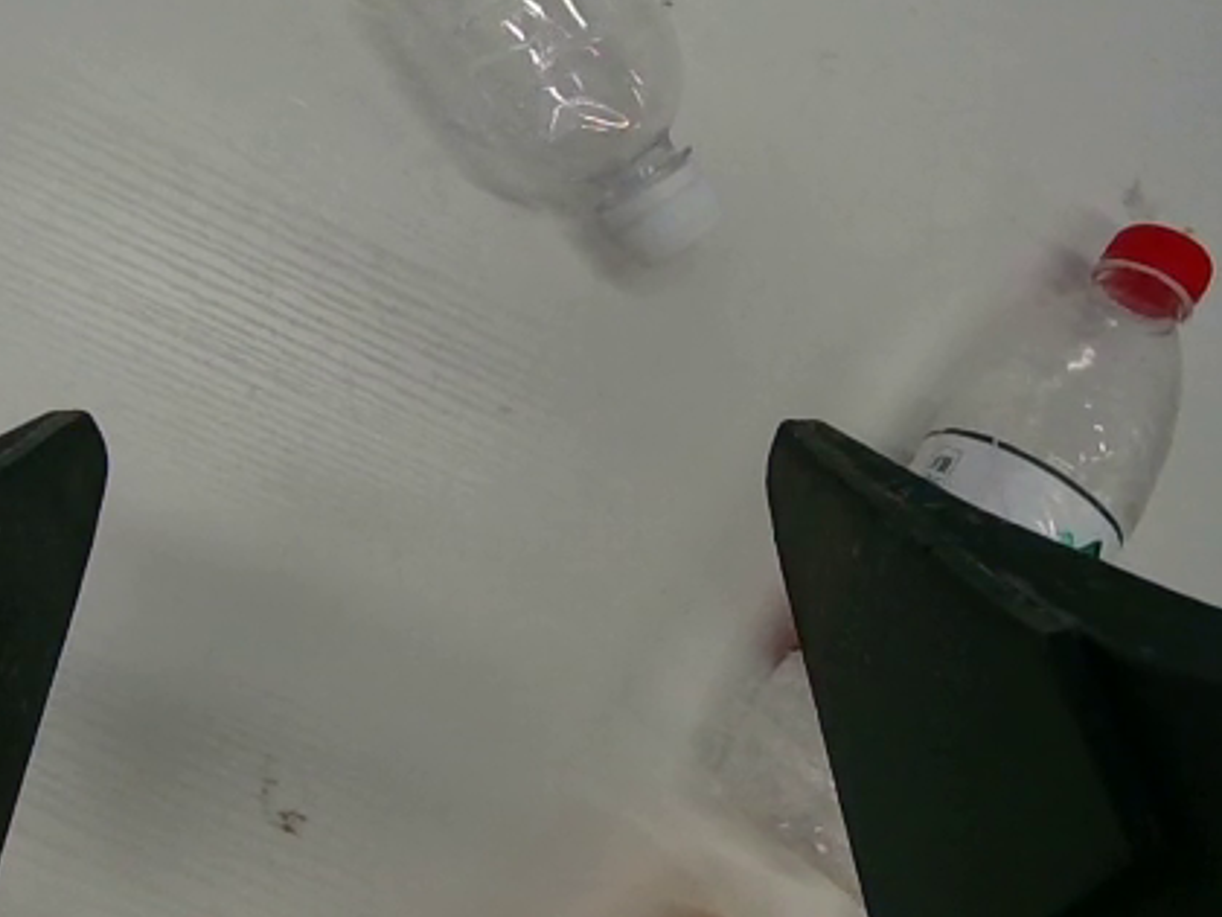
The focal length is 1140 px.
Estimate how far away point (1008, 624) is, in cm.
8.1
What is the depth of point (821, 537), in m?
0.127
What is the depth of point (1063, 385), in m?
0.363
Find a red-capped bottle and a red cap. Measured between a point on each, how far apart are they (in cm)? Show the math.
Red-capped bottle: pixel (1054, 438), depth ≈ 33.1 cm
Red cap: pixel (1159, 248), depth ≈ 36.1 cm
Difference across the image ≈ 7.5 cm
Depth difference = 36.1 - 33.1 = 3.0 cm
Total distance = √(difference across the image² + depth difference²) = √(7.5² + 3.0²) = 8.1 cm
